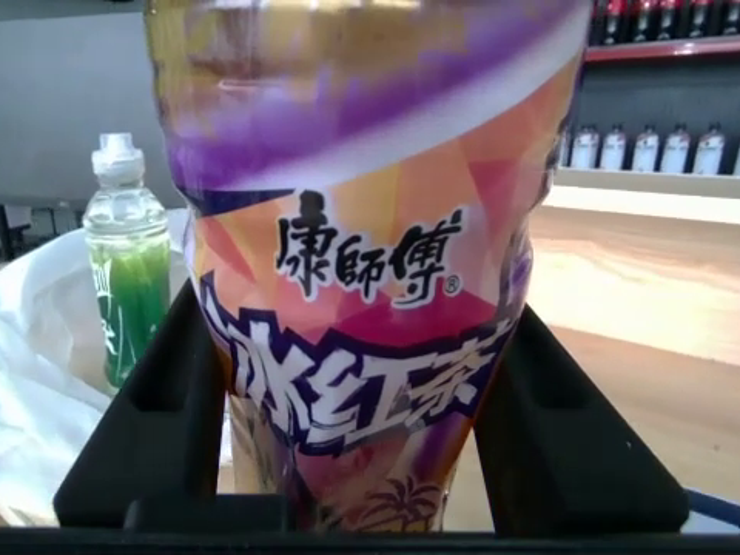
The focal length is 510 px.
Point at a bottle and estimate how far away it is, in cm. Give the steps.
Position in the image: (124, 215)
Endpoints: (91, 265), (169, 254)
Apparent size = sqrt((169 - 91)^2 + (265 - 254)^2) = 79 px
Physical size: about 5.9 cm
Depth = focal length * physical size / apparent size = 510 * 5.9 / 79 = 38.1 cm
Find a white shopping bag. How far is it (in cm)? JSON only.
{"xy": [40, 401], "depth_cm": 37.4}
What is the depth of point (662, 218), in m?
0.498
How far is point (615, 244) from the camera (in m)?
0.528
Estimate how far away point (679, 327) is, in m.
0.509
